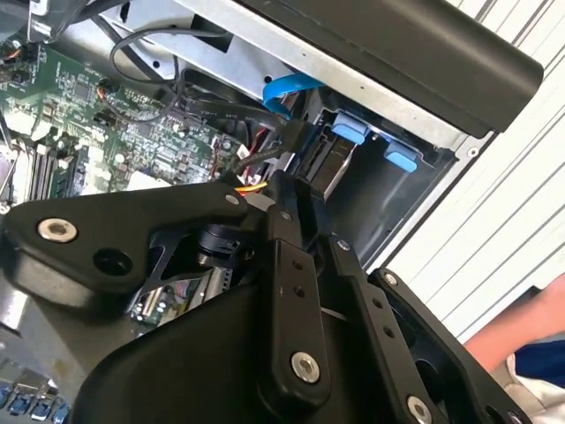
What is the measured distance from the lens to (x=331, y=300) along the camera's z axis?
0.105 metres

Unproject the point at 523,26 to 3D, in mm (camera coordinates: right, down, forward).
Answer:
(193, -147, 275)

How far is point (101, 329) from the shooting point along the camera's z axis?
6.6cm

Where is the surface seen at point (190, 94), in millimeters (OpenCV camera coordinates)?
(-77, -97, 293)

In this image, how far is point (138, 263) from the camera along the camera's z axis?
0.235 feet

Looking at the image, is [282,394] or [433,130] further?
[433,130]

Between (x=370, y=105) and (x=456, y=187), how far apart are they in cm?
24.6

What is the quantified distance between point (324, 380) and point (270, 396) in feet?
0.036

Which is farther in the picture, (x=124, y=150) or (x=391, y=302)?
(x=124, y=150)

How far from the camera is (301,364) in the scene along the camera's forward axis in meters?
0.067

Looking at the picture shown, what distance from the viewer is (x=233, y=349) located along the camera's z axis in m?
0.072

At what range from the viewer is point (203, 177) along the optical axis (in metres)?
0.340

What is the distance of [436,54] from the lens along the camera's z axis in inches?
5.54

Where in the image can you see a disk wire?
(292,136)

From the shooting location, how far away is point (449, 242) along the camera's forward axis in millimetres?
386

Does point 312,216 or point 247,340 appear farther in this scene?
point 312,216

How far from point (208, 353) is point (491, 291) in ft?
1.481

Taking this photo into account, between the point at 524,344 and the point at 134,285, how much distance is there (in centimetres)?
68.0
